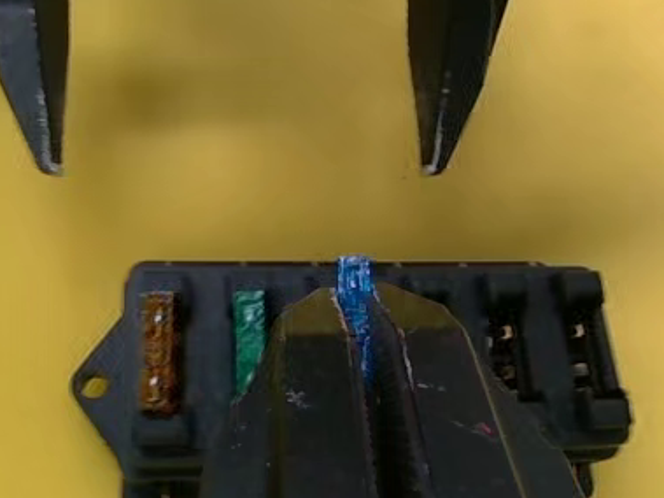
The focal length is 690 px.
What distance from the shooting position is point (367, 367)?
0.082 m

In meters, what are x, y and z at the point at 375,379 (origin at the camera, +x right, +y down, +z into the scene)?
(0.005, 0.015, 0.080)

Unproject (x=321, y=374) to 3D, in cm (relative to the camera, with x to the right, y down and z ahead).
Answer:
(-0.1, 1.3, 7.0)

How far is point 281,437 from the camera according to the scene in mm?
63

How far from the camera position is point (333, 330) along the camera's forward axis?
0.078 metres

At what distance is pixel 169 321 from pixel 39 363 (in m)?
0.031

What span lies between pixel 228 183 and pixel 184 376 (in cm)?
5.0

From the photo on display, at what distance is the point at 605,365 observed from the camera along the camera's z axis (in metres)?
0.133

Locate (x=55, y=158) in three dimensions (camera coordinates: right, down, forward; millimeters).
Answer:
(-49, -16, 119)

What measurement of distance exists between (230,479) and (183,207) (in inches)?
3.66

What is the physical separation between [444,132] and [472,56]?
0.046ft

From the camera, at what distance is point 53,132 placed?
118 millimetres

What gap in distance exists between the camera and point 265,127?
161 millimetres

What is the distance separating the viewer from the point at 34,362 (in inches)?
5.12

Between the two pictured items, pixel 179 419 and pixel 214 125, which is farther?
pixel 214 125

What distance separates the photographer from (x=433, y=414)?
0.067 m

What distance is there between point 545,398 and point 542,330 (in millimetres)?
13

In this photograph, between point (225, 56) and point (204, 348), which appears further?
point (225, 56)

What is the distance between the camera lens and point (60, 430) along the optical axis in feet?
0.416
